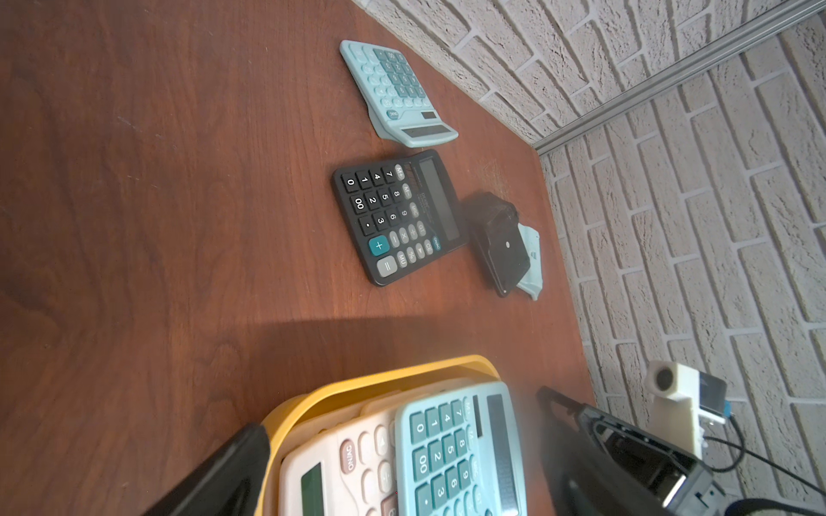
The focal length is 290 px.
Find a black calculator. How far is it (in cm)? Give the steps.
Position in the image: (397, 196)
Opposite edges: (382, 161), (423, 265)
Size in pixels = sqrt((423 - 382)^2 + (265 - 161)^2) = 112 px
Actual size ≈ 11.6 cm
Depth = focal length * actual size / size in pixels = 290 * 11.6 / 112 = 30.0 cm
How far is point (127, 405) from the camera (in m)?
0.160
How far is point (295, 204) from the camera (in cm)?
25.8
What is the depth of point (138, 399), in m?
0.164
